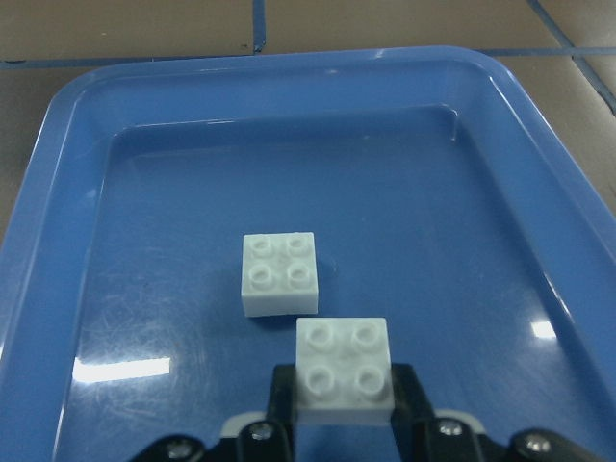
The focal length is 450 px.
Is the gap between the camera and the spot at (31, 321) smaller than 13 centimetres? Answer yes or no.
no

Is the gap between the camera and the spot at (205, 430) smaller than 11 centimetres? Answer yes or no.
no

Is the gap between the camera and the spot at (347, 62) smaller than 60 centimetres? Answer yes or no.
yes

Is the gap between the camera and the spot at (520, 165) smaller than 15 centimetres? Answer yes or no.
no

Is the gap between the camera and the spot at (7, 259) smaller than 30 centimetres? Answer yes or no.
yes

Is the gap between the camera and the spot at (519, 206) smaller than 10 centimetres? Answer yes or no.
no

